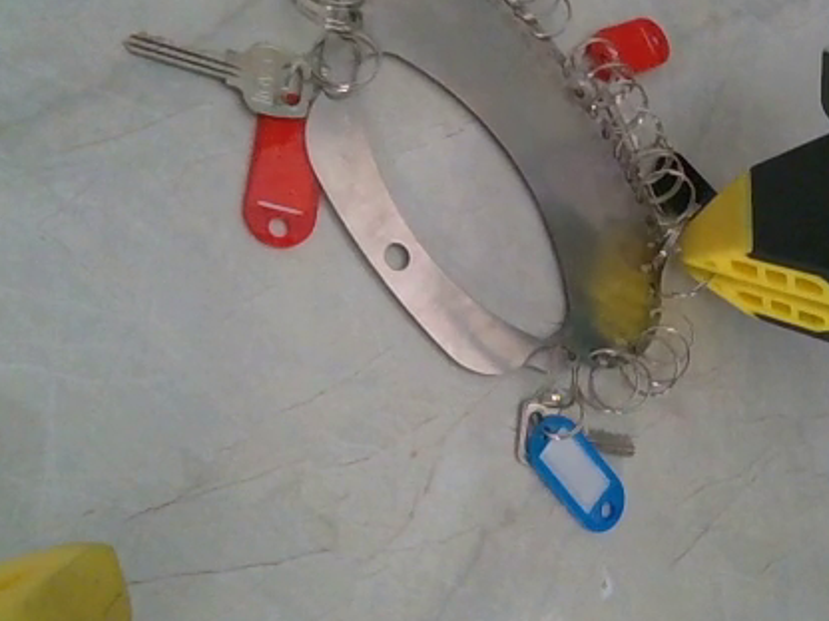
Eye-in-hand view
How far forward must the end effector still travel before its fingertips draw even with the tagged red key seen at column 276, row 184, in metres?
0.15

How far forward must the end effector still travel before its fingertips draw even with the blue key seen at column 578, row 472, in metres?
0.15

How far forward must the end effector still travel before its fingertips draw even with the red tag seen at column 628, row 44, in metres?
0.26

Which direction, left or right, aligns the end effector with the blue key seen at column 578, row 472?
right

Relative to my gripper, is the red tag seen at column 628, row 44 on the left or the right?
right

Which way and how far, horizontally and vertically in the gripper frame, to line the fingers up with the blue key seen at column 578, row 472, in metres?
0.03 right / 0.11 down

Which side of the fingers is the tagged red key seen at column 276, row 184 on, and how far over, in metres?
0.06 left

